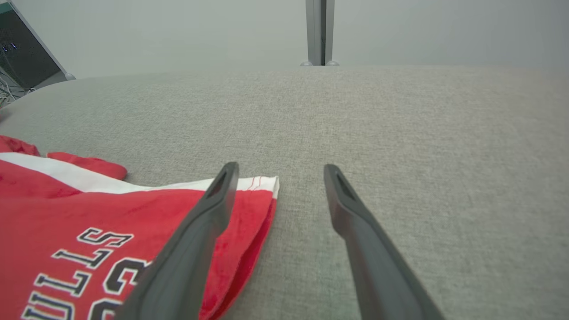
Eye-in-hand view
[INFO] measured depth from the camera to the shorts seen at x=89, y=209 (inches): 4.9
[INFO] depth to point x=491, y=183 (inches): 5.5
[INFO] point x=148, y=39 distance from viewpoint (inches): 25.4
